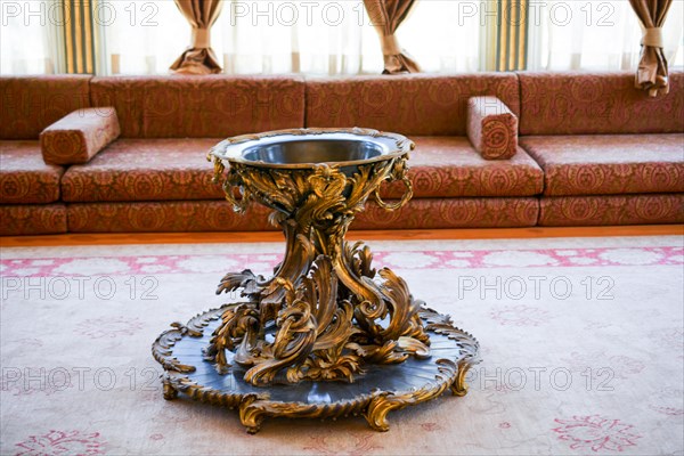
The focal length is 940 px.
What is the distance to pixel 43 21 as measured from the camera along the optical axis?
6.44 metres

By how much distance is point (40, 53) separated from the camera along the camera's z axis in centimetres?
649

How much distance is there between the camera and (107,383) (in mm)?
3330

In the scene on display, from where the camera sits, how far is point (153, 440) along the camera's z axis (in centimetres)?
289

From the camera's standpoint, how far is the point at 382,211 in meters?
5.22

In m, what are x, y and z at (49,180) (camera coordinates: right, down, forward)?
(-1.58, -0.26, 5.09)

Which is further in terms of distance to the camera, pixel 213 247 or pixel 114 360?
pixel 213 247

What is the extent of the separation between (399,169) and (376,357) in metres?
0.66

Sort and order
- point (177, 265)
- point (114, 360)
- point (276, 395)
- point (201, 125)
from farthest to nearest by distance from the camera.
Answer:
point (201, 125) > point (177, 265) > point (114, 360) > point (276, 395)

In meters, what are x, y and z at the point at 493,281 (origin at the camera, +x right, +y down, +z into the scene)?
(0.71, 0.25, 4.43)

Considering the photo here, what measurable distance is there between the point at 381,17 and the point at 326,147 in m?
3.12

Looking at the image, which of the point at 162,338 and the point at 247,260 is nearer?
the point at 162,338

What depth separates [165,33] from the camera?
6496mm

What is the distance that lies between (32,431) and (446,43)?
444cm

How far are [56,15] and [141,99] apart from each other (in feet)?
3.83

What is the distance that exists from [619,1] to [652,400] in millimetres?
4074

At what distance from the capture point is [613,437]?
113 inches

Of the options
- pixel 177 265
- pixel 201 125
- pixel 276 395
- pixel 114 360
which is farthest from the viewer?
pixel 201 125

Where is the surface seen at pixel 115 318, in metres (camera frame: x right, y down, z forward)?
(-0.96, 0.38, 3.98)

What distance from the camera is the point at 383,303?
3.21m

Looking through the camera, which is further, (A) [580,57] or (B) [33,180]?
(A) [580,57]

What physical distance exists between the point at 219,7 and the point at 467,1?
171cm

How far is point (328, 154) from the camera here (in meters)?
3.40
